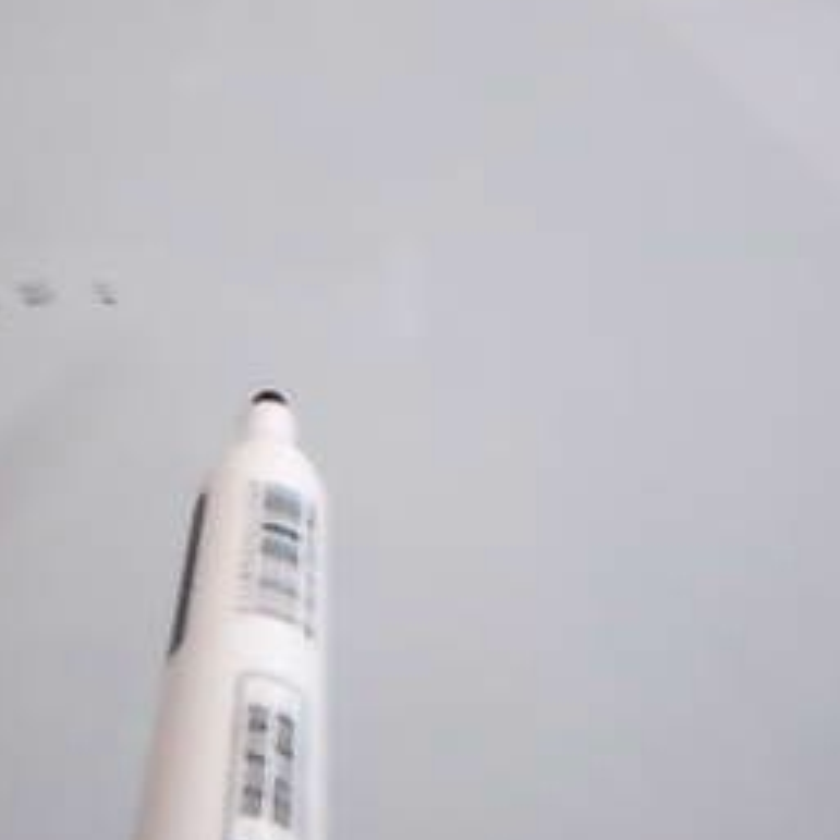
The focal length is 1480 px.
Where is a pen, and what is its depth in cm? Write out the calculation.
Location: (227, 786)
Endpoints: (147, 771), (325, 798)
Apparent size = √((325 − 147)² + (798 − 771)²) = 180 px
Actual size ≈ 1.3 cm
Distance from the camera = focal length × actual size / apparent size = 1480 × 1.3 / 180 = 10.7 cm
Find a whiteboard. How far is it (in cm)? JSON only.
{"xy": [426, 1], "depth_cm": 28.0}
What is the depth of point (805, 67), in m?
0.283
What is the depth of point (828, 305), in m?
0.302
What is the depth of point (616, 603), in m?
0.330
